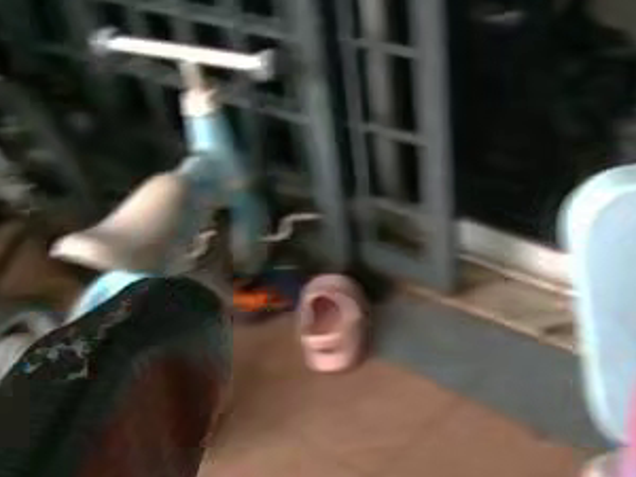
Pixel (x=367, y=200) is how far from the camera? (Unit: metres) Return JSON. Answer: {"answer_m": 1.39}
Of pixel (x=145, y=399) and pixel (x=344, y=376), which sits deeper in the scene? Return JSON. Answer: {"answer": "pixel (x=344, y=376)"}
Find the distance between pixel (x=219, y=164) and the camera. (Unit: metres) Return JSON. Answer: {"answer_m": 1.33}
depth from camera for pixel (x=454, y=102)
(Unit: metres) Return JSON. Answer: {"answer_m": 1.22}
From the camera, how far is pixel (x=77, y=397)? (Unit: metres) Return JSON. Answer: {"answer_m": 0.07}
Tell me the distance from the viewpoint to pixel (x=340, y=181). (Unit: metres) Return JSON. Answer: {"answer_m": 1.36}
